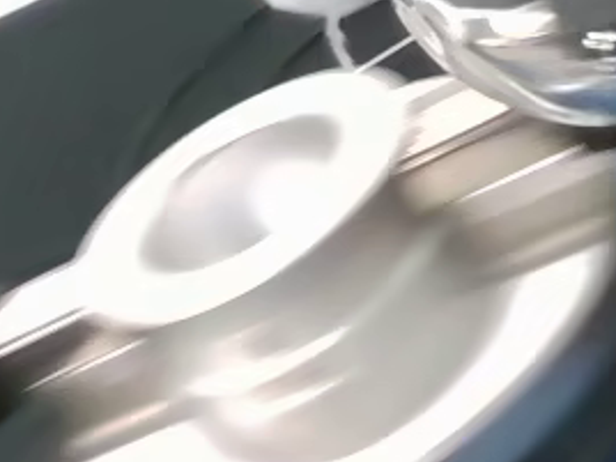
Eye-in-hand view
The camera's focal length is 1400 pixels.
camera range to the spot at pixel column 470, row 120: 27.0 cm
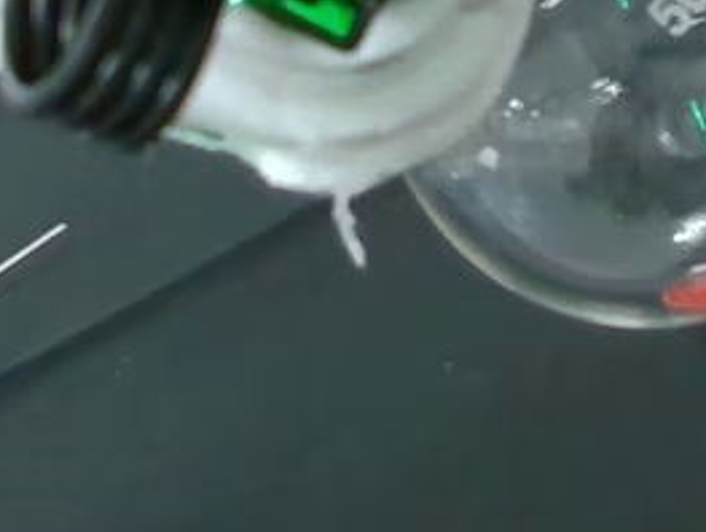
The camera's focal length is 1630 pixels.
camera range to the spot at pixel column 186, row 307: 52.2 cm
